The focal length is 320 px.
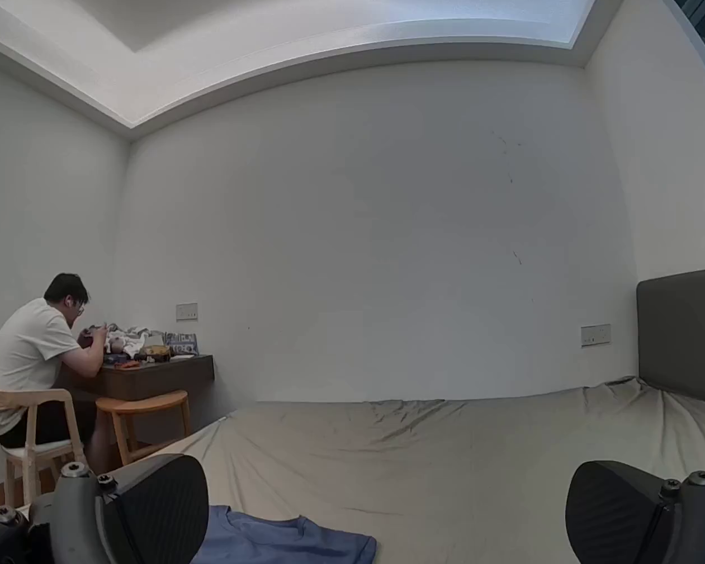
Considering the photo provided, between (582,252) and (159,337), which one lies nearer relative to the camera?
(582,252)

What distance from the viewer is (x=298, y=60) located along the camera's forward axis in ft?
5.174

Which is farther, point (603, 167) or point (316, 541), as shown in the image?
point (603, 167)

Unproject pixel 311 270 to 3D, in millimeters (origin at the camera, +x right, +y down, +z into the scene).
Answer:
(-204, -56, 1564)

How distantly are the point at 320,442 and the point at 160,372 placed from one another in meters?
0.843

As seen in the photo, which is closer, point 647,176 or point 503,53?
point 647,176

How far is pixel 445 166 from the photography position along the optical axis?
1463 millimetres

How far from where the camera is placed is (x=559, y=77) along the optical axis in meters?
1.363

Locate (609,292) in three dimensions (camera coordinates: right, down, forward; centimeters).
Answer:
(124.3, 3.4, 121.1)

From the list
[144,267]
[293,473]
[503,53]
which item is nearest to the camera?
[293,473]

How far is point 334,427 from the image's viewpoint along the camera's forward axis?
1126 millimetres

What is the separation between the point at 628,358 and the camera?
1.146m

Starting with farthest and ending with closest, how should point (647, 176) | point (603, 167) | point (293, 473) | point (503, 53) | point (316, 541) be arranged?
1. point (503, 53)
2. point (603, 167)
3. point (647, 176)
4. point (293, 473)
5. point (316, 541)

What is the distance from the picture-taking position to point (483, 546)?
1.268ft

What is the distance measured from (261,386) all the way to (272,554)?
1.214 m

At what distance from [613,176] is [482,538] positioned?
1.764 m

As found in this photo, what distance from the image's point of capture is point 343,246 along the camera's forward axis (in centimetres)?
153.8

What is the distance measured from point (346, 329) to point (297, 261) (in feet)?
1.383

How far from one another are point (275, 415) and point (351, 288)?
681mm

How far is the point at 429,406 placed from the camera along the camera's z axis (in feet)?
4.205

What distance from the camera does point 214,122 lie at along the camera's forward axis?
183.1 centimetres

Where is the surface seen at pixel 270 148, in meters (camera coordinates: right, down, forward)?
(-0.478, -0.763, 1.699)

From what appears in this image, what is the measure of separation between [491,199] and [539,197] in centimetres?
24.9
